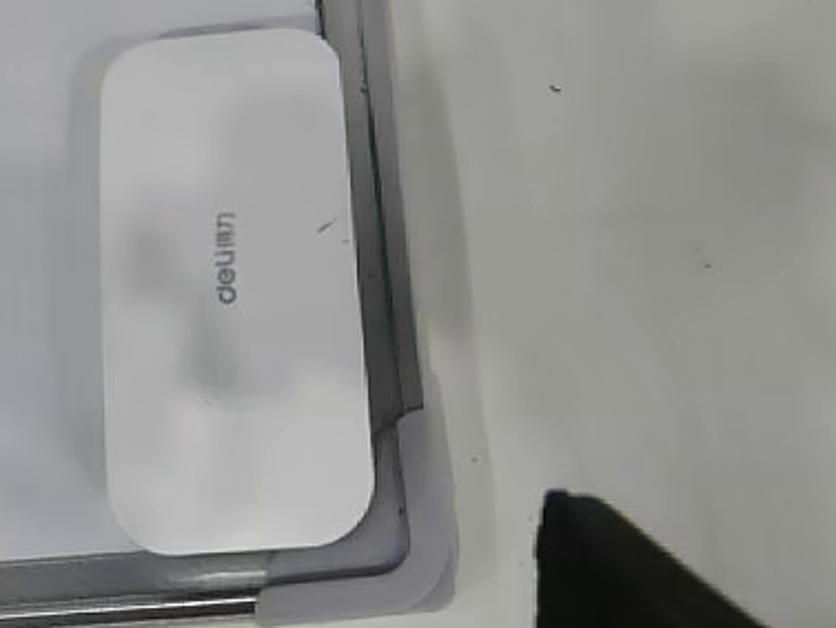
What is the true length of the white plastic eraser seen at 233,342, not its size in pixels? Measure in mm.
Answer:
about 129 millimeters
